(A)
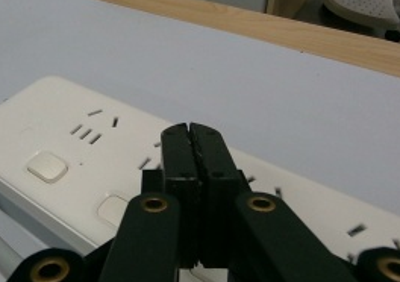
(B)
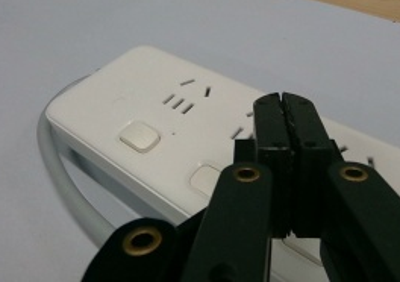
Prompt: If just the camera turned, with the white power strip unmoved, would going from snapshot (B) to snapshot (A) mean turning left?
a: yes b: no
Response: b

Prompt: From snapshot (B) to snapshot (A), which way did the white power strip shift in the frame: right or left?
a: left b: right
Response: a

